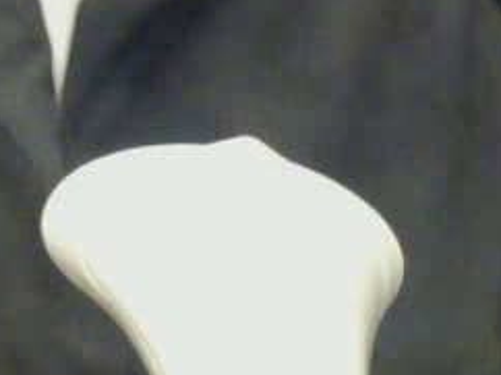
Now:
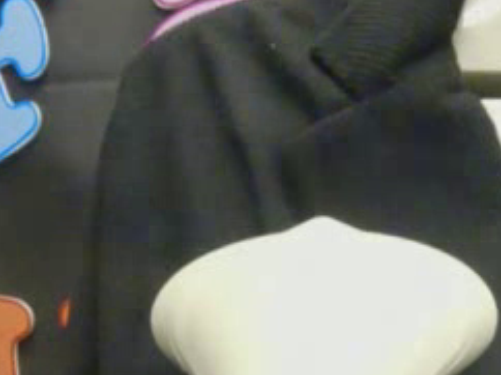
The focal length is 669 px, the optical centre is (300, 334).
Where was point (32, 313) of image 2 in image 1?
out of view
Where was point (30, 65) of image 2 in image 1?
out of view
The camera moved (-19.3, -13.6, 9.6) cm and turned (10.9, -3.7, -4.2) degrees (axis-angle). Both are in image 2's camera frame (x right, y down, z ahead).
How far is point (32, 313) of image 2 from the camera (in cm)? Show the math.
In image 1: out of view, so can't triangulate
Depth ~ 67.2 cm
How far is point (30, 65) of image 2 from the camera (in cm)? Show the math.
In image 1: out of view, so can't triangulate
Depth ~ 67.7 cm
